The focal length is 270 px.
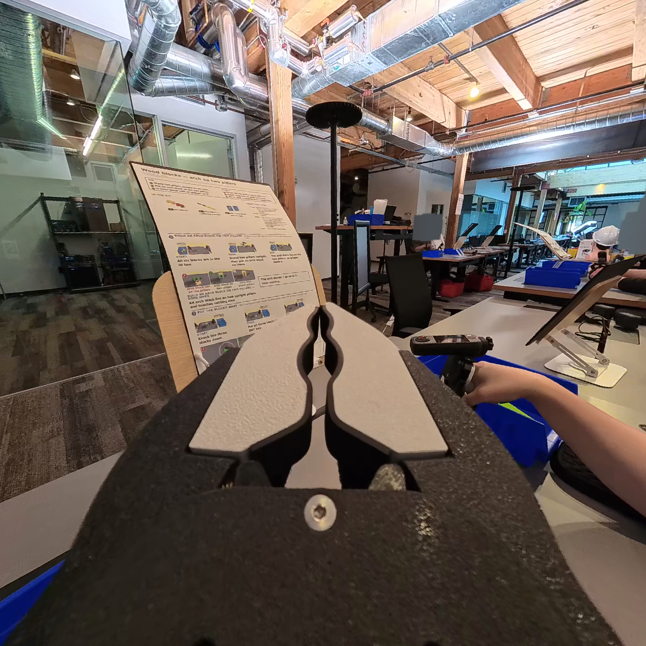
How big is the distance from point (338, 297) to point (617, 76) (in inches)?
209.57

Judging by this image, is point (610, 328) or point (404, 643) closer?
point (404, 643)

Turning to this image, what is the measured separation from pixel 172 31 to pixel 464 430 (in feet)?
10.609

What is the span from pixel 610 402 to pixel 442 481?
36.91 inches

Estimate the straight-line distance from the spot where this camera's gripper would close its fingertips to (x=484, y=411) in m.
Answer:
0.527

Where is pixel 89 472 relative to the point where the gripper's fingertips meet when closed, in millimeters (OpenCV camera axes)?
(-406, 269, 327)

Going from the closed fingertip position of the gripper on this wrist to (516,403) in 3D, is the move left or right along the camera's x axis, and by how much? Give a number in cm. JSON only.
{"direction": "right", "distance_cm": 45.9}

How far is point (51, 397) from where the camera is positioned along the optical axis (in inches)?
76.75

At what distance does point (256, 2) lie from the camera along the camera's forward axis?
7.098 ft

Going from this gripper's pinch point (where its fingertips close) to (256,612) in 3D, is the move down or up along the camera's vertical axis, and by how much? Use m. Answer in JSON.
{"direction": "down", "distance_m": 0.049}

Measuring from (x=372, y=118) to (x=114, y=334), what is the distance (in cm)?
464.2

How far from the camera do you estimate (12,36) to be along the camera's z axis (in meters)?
2.448

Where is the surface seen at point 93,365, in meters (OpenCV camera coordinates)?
(-2.043, 0.381, 2.408)

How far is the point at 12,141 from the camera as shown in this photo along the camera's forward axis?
4.464 m

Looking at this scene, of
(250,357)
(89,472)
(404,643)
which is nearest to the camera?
(404,643)

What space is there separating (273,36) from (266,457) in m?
3.407

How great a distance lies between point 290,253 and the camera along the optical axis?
585 mm

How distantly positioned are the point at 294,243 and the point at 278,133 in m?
2.912

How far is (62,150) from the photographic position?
193.86 inches

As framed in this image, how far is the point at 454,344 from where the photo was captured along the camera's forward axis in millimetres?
457

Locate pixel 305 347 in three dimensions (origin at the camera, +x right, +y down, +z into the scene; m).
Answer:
(-0.006, 0.009, 0.097)

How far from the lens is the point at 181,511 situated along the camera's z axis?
1.94 inches

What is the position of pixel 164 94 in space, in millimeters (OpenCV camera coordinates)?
(-1638, -2351, 2792)

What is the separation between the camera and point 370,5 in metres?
2.775

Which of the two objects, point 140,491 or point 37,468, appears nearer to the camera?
point 140,491

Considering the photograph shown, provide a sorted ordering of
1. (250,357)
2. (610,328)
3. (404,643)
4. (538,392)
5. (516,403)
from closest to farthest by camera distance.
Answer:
(404,643), (250,357), (538,392), (516,403), (610,328)

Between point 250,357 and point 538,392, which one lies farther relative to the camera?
point 538,392
